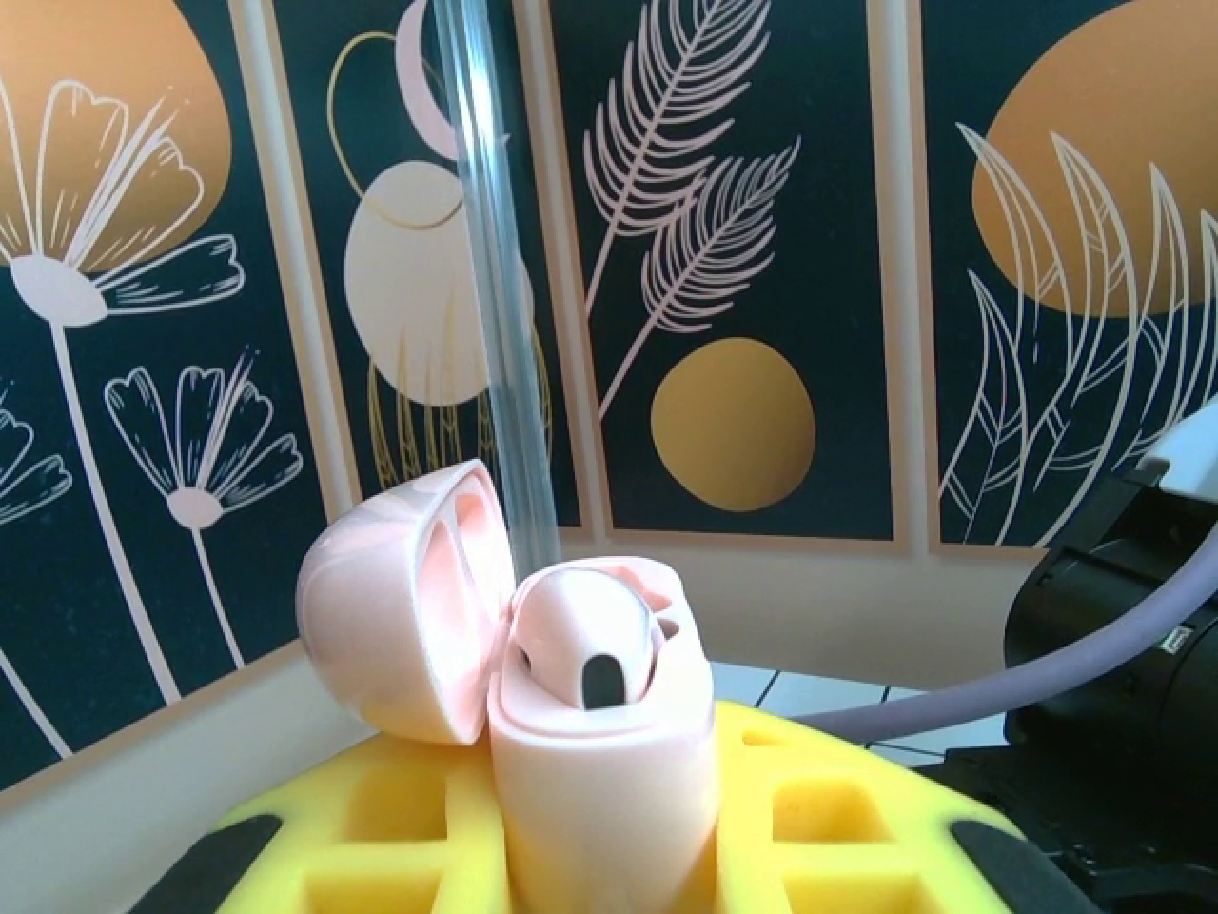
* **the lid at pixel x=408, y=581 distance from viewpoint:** 6.7 cm
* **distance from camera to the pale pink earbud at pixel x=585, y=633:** 6.7 cm
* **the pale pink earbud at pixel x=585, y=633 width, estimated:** 1.4 cm
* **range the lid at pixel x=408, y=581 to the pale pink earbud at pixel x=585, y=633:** 1.6 cm
